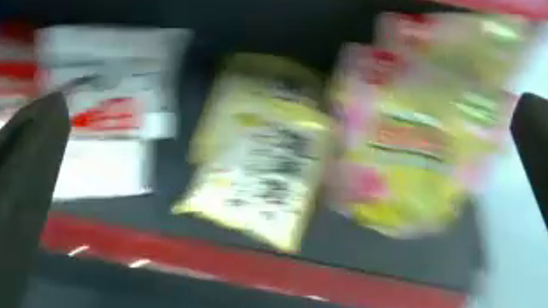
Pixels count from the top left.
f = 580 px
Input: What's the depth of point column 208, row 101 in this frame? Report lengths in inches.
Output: 29.8in.
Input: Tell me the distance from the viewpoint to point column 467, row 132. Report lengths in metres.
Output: 0.570m.
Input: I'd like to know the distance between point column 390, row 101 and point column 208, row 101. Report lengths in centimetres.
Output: 26.7cm.
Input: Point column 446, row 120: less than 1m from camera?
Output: Yes.
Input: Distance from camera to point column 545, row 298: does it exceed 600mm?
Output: Yes.
